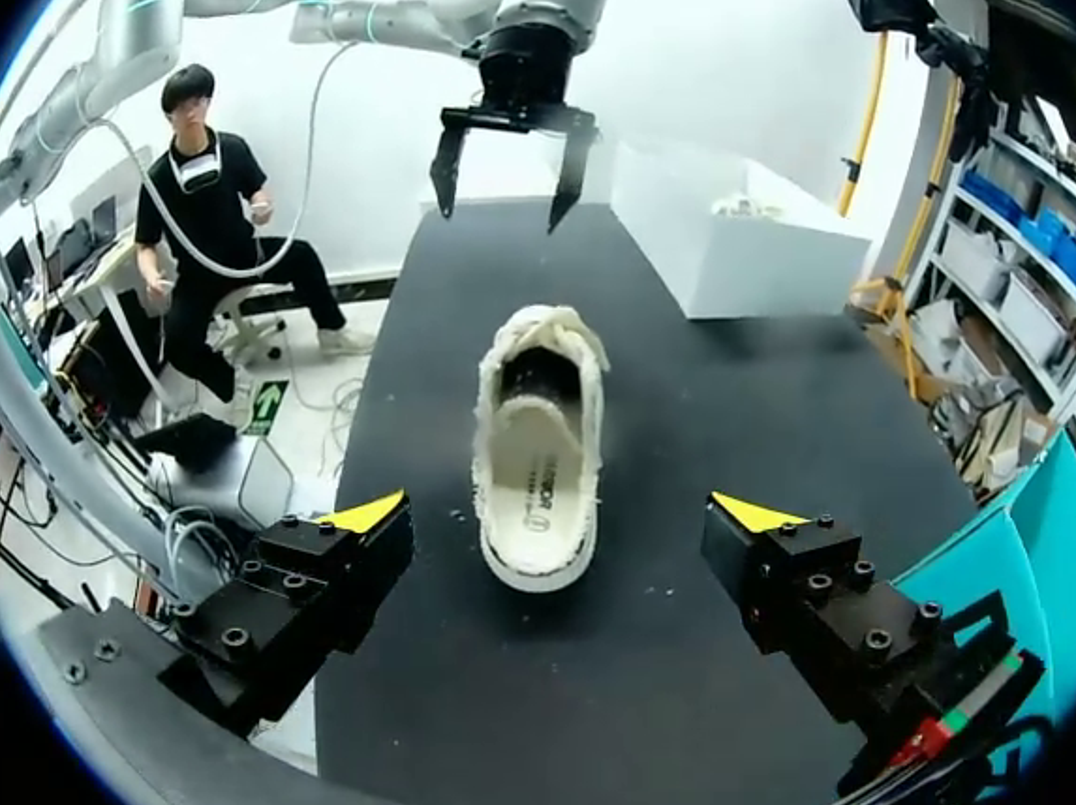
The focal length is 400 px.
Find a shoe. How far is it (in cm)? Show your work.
Location: (538, 445)
Edge pixels: (471, 444), (599, 453)
Apparent size = √((599 − 471)² + (453 − 444)²) = 128 px
True size ≈ 8.1 cm
Depth = focal length × true size ÷ apparent size = 400 × 8.1 ÷ 128 = 25.3 cm
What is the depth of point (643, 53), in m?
1.174
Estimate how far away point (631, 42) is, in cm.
114.1
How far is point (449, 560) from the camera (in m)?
0.246
